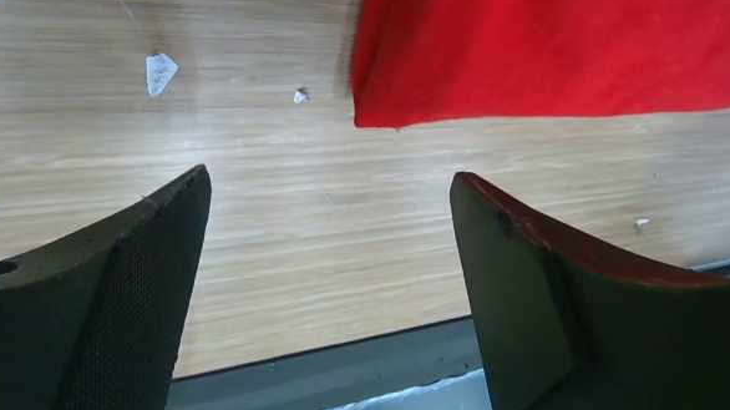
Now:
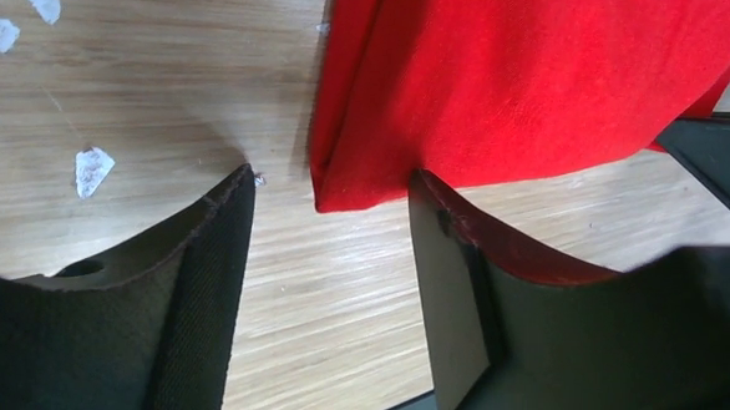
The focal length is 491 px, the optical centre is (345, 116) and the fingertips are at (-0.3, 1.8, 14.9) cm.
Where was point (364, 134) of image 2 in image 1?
[397, 56]
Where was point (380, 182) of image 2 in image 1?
[415, 103]
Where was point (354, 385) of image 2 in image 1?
[396, 296]
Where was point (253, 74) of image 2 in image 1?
out of view
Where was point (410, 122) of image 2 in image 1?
[441, 47]
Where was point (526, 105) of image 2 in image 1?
[564, 37]
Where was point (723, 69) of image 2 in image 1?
out of view
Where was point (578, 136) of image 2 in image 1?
[629, 77]
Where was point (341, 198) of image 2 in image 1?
[380, 118]
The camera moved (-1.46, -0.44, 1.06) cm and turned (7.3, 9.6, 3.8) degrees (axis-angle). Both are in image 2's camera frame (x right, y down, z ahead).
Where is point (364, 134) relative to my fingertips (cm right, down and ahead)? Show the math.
Match in image 1: (397, 56)
Lens distortion: small
Corrected for the turn = (397, 56) rotated by (-7.3, -9.6, -3.8) degrees = (312, 118)
Parallax in x = 312 − 364 = -52 px
Pixels from centre = 312 − 345 = -33 px
Depth = (focal length × move right − pixels from centre × move ahead) / parallax = (491 × (-1.46) − (-33) × 1.06) / (-52) = (-716.86 − (-34.98)) / (-52) = -681.88 / (-52) = 13.1 cm
Right of the camera = (x − centre x) × depth / focal length = (364 − 345) × 13.1 / 491 = 0.5 cm
Down from the camera = (y − centre y) × depth / focal length = (134 − 116) × 13.1 / 491 = 0.5 cm
From the fingertips = (right, down, depth) − fingertips = (0.5, 0.5, 13.1) − (-0.3, 1.8, 14.9) = (0.8, -1.3, -1.8) cm
Would the fingertips close on that exact spot? no
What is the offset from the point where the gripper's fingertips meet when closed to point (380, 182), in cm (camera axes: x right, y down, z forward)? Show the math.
Match in image 1: (415, 103)
Lens distortion: small
Corrected for the turn = (415, 103) rotated by (-7.3, -9.6, -3.8) degrees = (333, 164)
Parallax in x = 333 − 380 = -47 px
Pixels from centre = 333 − 345 = -12 px
Depth = (focal length × move right − pixels from centre × move ahead) / parallax = (491 × (-1.46) − (-12) × 1.06) / (-47) = (-716.86 − (-12.72)) / (-47) = -704.14 / (-47) = 15.0 cm
Right of the camera = (x − centre x) × depth / focal length = (380 − 345) × 15.0 / 491 = 1.1 cm
Down from the camera = (y − centre y) × depth / focal length = (182 − 116) × 15.0 / 491 = 2.0 cm
From the fingertips = (right, down, depth) − fingertips = (1.1, 2.0, 15.0) − (-0.3, 1.8, 14.9) = (1.4, 0.2, 0.1) cm
Would the fingertips close on that exact spot? yes
